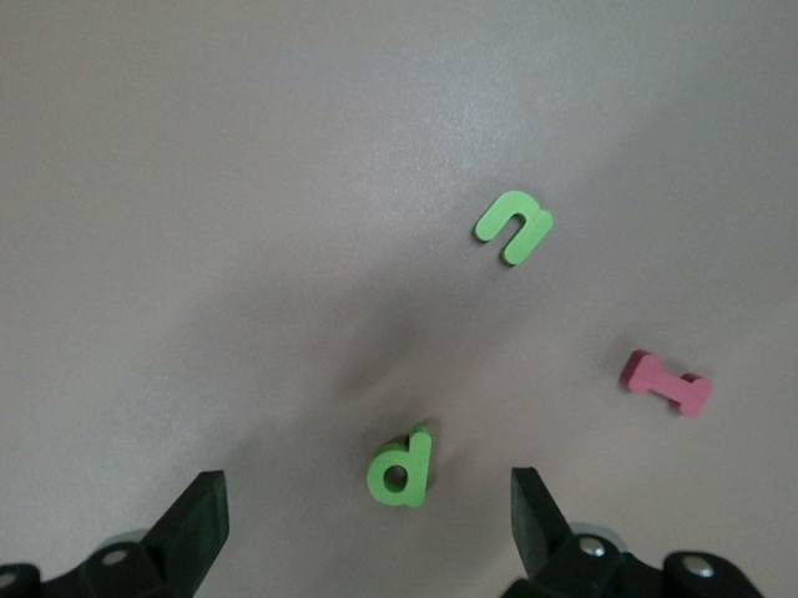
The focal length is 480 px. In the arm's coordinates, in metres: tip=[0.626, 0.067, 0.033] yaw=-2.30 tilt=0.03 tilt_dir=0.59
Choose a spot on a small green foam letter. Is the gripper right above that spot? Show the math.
Small green foam letter: pixel (394, 457)
Going straight down, the gripper lands at: (377, 433)
Error right in the image ≈ 0.008 m
Error up in the image ≈ -0.008 m
Image right, in the arm's axes = (cos(yaw), sin(yaw)) = (cos(-2.30), sin(-2.30)) = (-0.666, -0.746)
Image up, in the arm's axes = (-sin(yaw), cos(yaw)) = (0.746, -0.666)
Move = error right × image right + error up × image up = 0.008 × (-0.666, -0.746) + (-0.008) × (0.746, -0.666) = (-0.011, -0.001) m
Goal = tip + move = (0.626, 0.067) + (-0.011, -0.001) = (0.615, 0.066) m
Distance to move = √((-0.011)² + (-0.001)²) = 0.011 m
Lined up (within 0.02 m)? 0.011 < 0.02, so yes
